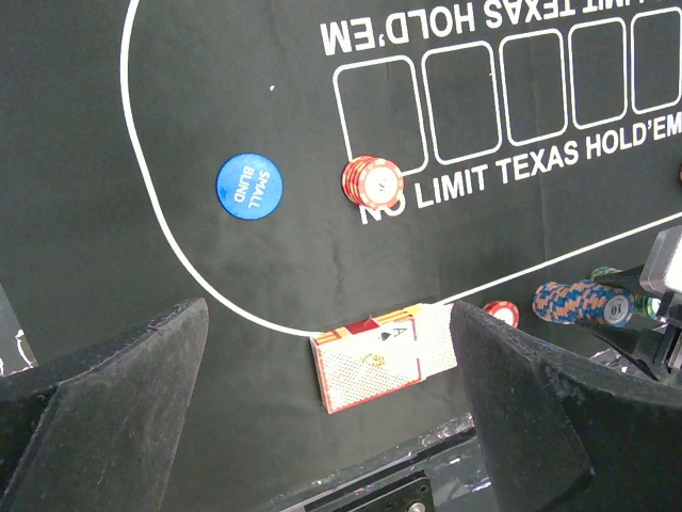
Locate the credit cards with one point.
Not visible
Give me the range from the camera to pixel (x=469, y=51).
353 mm
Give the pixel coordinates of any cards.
(x=384, y=353)
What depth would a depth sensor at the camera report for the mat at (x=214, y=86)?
295 mm
